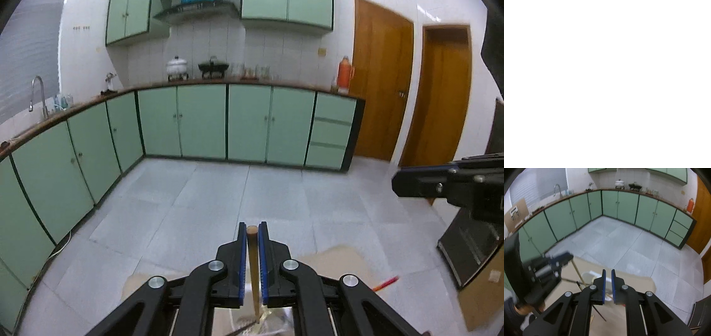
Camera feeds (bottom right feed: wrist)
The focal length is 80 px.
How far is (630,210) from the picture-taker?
4.686ft

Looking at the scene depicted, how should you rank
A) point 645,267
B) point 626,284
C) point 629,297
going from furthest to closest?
point 645,267
point 626,284
point 629,297

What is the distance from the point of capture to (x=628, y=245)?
127.2 cm

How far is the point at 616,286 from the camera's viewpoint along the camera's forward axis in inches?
3.27

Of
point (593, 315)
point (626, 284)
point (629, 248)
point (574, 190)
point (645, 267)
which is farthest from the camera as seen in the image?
point (574, 190)

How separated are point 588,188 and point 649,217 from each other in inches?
70.69

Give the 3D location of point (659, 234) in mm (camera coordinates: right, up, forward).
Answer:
(1049, 363, 1350)

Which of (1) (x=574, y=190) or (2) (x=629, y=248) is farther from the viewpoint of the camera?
(1) (x=574, y=190)

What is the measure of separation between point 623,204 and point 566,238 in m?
1.382

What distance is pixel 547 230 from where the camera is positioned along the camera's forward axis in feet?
3.380

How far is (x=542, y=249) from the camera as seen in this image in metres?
1.093

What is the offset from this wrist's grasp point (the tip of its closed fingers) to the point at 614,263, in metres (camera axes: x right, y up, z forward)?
(0.083, -0.103, 0.939)

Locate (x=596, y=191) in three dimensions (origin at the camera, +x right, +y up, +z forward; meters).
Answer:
(-0.265, 1.385, 1.402)

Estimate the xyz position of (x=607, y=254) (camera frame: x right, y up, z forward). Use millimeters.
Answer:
(-1, -35, 1156)

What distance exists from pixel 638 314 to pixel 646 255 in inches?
48.38

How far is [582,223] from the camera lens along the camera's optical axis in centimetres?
158.3

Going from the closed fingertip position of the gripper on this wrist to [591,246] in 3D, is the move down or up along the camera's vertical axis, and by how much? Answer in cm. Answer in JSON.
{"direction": "up", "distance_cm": 14.1}

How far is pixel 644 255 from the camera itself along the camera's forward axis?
1.125 metres

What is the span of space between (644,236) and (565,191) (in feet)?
6.737

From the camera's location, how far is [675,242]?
3.779 feet

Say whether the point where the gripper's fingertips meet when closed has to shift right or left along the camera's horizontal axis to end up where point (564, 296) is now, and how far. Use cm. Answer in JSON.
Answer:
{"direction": "left", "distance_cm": 4.3}

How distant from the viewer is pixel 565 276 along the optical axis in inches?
16.11

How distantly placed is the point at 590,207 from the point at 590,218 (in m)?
0.274

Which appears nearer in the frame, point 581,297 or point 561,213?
point 581,297

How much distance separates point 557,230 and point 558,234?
10.2 cm

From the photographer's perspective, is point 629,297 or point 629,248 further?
point 629,248

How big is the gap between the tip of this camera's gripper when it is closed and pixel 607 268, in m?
0.320
